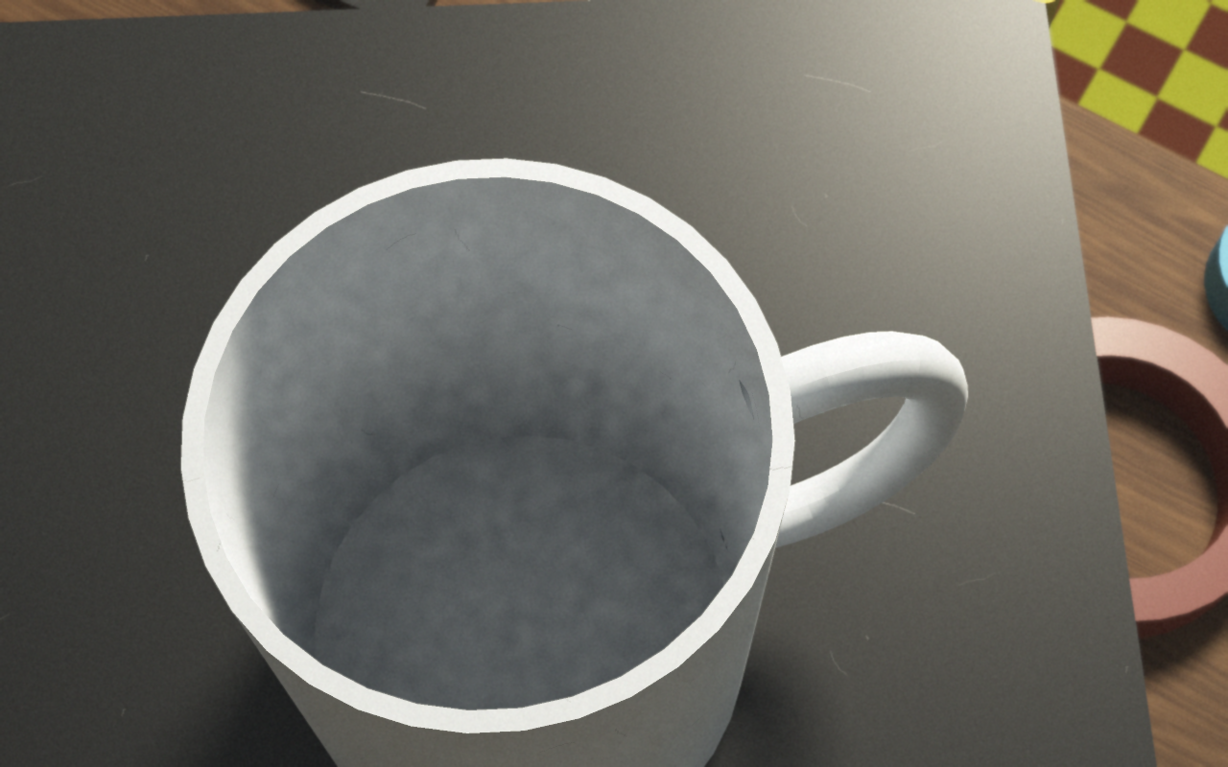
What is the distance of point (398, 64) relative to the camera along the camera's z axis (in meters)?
0.42

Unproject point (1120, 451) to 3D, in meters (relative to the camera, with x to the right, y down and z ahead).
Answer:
(0.169, 0.023, 0.656)

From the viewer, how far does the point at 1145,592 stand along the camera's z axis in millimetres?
612

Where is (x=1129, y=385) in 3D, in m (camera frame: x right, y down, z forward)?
(0.174, 0.001, 0.662)

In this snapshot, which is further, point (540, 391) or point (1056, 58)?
point (1056, 58)

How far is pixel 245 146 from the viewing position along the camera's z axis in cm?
41.6

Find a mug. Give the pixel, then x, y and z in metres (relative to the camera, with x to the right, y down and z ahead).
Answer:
(520, 468), at (-0.018, 0.017, 0.384)

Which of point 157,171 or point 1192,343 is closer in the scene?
point 157,171

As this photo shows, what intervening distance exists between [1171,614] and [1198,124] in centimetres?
99.4

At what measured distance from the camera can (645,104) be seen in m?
0.42

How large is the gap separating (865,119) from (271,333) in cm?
17.0

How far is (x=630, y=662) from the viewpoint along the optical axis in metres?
0.37

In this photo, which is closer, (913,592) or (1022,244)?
(913,592)

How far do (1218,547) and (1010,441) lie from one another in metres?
0.26

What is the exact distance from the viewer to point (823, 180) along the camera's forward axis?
1.353ft

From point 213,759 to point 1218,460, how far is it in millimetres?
394

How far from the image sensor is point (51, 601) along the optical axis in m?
0.38

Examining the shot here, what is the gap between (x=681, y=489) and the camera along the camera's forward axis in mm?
373
